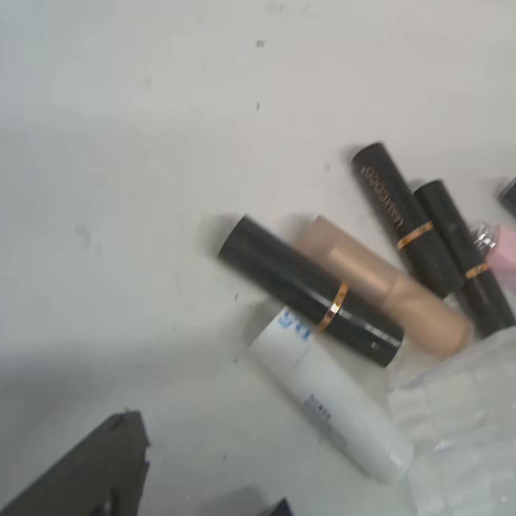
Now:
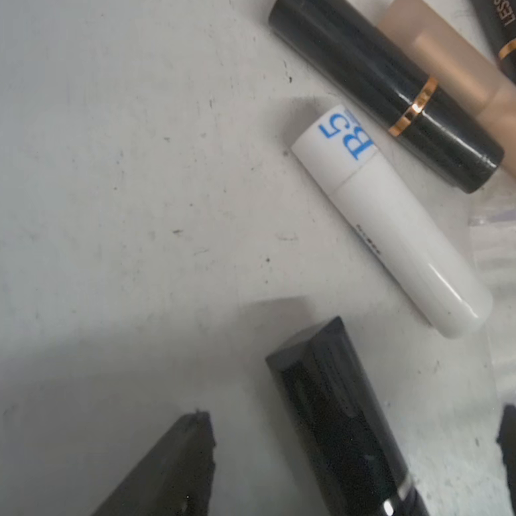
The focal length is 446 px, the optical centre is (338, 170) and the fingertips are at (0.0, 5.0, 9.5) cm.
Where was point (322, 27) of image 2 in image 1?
[257, 258]
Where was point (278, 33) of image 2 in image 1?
[226, 263]
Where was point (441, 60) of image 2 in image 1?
[350, 264]
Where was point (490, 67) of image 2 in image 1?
[388, 265]
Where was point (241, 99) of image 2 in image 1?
[198, 321]
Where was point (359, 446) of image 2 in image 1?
out of view
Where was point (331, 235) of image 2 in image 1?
[281, 418]
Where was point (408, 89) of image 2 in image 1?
[326, 295]
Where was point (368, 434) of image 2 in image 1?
out of view
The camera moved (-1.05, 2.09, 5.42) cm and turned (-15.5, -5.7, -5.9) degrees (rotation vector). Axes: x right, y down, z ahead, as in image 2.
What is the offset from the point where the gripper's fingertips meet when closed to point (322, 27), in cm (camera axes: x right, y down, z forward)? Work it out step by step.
In image 1: (257, 258)
Lens distortion: small, but non-square pixels can throw off triangulation
Depth by eye ≈ 13.3 cm
Right of the camera ≈ -0.5 cm
Down from the camera ≈ -4.0 cm
Offset = (right, down, depth) − fingertips = (-0.5, -4.0, 13.3) − (0.0, 5.0, 9.5) = (-0.5, -9.0, 3.8) cm
Is that point where the fingertips would close? no
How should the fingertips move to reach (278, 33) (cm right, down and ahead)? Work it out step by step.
In image 1: (226, 263)
Lens distortion: small, but non-square pixels can throw off triangulation
Depth by eye ≈ 13.7 cm
Right of the camera ≈ -1.8 cm
Down from the camera ≈ -4.0 cm
Offset = (right, down, depth) − fingertips = (-1.8, -4.0, 13.7) − (0.0, 5.0, 9.5) = (-1.8, -9.0, 4.2) cm
Is that point where the fingertips would close? no
